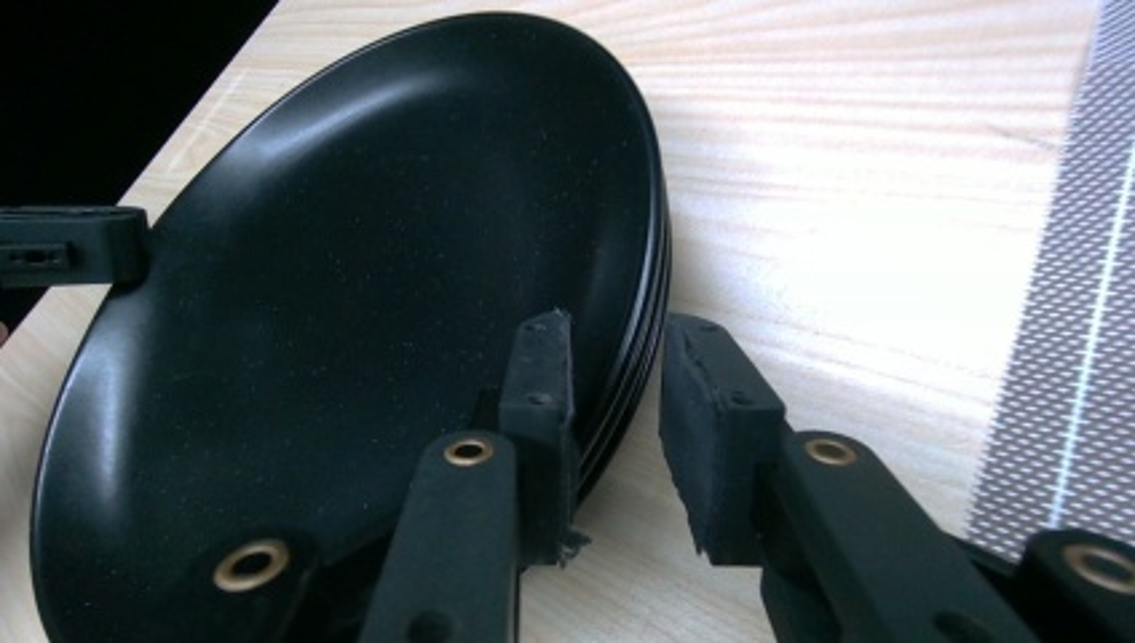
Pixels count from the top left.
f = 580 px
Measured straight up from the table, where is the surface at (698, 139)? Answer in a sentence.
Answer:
Its height is 0.0 centimeters.
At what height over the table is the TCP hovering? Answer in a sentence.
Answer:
The drop is 4.8 centimeters.
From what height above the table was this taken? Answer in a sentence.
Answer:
The camera is at 14.4 centimeters.
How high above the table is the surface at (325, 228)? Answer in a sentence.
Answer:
It's 2.1 centimeters up.
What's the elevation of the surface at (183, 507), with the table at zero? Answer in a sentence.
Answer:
Its height is 2.0 centimeters.
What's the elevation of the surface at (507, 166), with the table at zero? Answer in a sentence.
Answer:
Its height is 2.3 centimeters.
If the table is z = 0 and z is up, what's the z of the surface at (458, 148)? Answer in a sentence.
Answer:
It's 2.4 centimeters up.
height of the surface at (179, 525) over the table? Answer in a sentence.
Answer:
It's 2.0 centimeters up.
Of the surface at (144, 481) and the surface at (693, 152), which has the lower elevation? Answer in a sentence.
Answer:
It's the surface at (693, 152).
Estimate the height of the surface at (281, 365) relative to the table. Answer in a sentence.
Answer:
It's 1.5 centimeters up.
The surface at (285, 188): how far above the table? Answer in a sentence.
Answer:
Its height is 3.0 centimeters.
